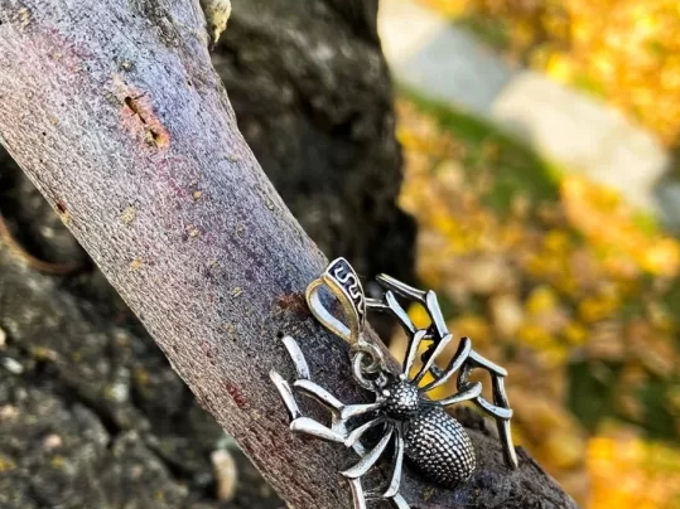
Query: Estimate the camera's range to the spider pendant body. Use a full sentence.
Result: From the lens, the spider pendant body is about 15.7 centimeters away.
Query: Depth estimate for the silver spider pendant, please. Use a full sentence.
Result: Measured from the camera, the silver spider pendant is 16.3 centimeters away.
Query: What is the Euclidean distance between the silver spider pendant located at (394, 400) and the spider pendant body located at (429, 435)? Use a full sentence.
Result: The silver spider pendant located at (394, 400) and the spider pendant body located at (429, 435) sit about 0.9 centimeters from each other.
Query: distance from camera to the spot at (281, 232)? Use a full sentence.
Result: Along the camera's viewing axis, the spot at (281, 232) is 15.5 centimeters out.
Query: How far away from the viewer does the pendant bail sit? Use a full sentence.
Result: Seen from the camera, the pendant bail lies at a depth of 15.4 centimeters.
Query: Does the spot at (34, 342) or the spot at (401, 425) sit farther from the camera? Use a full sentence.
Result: Out of the spot at (34, 342) and the spot at (401, 425), the one further from the camera is the spot at (34, 342).
